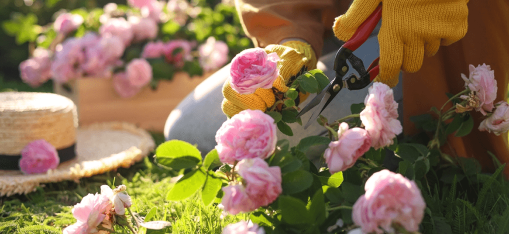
the red shear handle at pixel (x=364, y=30) measured width ... 16 millimetres
max dimension of the wooden planter box at pixel (x=131, y=108) ... 414 millimetres
est. distance the wooden planter box at pixel (x=131, y=108) to the red shear handle at pixel (x=364, y=30) ... 886 millimetres
longest side of the pink rose at pixel (x=381, y=116) ... 70 millimetres
the red shear handle at pixel (x=364, y=30) or the wooden planter box at pixel (x=131, y=108) in front ... the red shear handle
real distance the yellow gardening glove at pixel (x=288, y=72) to the pruning shears at pixel (x=344, y=68) ... 72 millimetres
estimated width of the pruning shears at pixel (x=344, y=68) ... 51 millimetres
